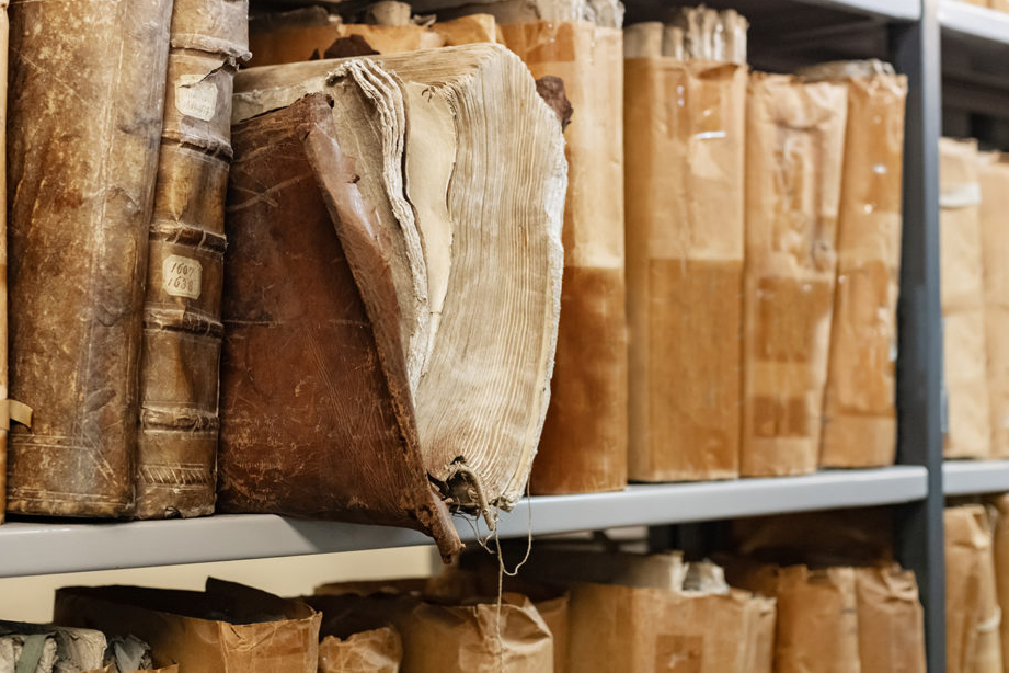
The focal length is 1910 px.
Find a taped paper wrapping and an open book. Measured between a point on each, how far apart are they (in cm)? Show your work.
Taped paper wrapping: pixel (587, 260), depth ≈ 143.1 cm
Open book: pixel (416, 283), depth ≈ 120.7 cm
Offset in the image plane ≈ 12.5 cm
Depth offset = 143.1 - 120.7 = 22.4 cm
Straight-line distance = sqrt(offset in the image plane^2 + depth offset^2) = sqrt(12.5^2 + 22.4^2) = 25.7 cm
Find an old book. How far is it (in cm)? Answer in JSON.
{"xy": [190, 244], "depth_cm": 122.0}
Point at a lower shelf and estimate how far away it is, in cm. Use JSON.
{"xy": [333, 539], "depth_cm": 126.6}
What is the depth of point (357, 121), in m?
1.24
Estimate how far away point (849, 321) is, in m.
1.64
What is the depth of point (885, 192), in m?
1.65
